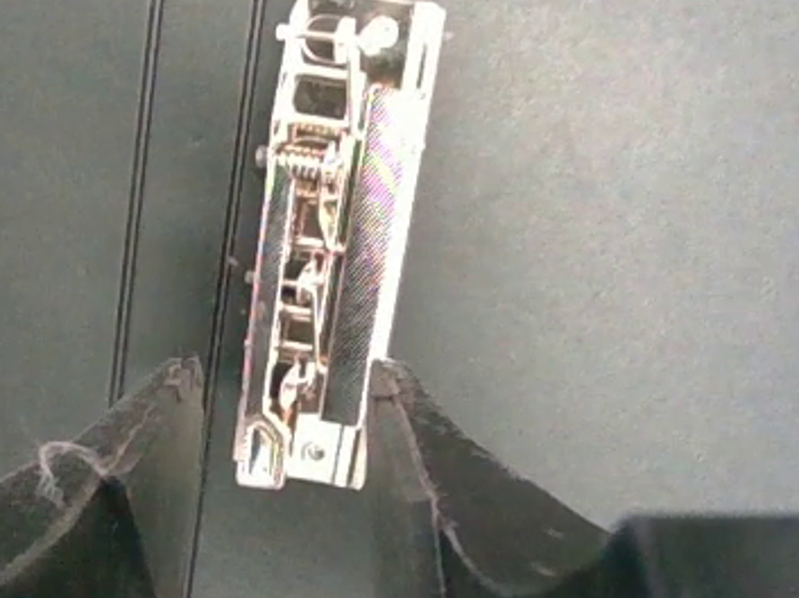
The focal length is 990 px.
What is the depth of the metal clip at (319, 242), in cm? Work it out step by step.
Real size ≈ 2.8 cm
Endpoints: (262, 234), (403, 254)
Size in the image = √((403 - 262)² + (254 - 234)²) = 142 px
Depth = focal length · real size / size in the image = 990 · 2.8 / 142 = 19.5 cm
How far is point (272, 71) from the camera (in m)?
0.19
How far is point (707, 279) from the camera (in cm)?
19.6
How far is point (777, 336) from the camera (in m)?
0.20
